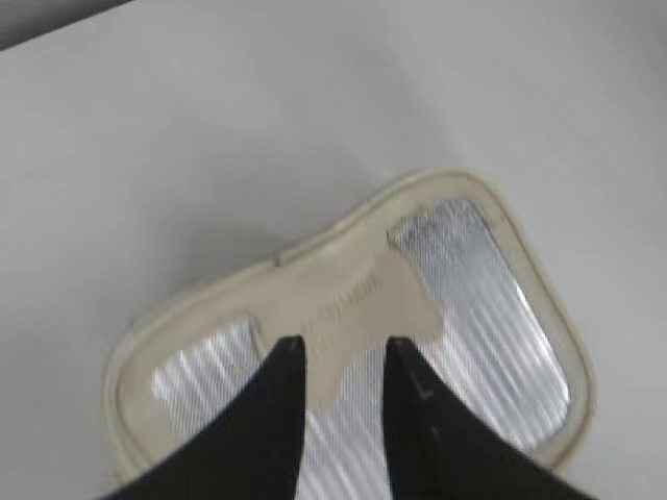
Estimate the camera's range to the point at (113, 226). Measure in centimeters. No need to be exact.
Somewhere near 29 cm.

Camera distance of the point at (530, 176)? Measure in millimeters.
359 mm.

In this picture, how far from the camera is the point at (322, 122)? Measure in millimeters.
336 mm or so.

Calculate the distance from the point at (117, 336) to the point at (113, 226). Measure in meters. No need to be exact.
It comes to 0.06 m.

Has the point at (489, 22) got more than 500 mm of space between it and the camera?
no

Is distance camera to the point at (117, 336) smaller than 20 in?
yes

